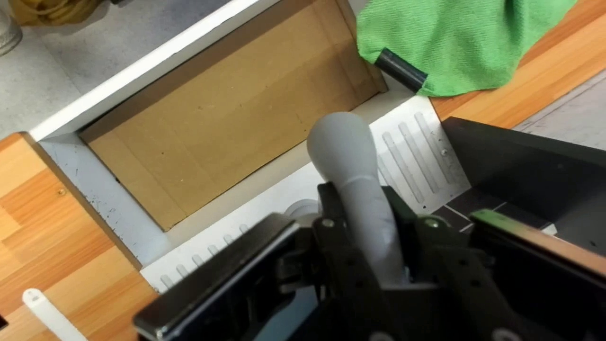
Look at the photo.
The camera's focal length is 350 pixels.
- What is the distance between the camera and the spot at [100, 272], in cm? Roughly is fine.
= 35
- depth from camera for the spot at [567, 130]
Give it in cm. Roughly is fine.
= 29
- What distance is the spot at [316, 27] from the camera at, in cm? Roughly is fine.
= 40
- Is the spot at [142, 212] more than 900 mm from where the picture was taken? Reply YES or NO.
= NO
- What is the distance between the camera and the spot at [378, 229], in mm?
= 126
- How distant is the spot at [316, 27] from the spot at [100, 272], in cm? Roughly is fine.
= 35
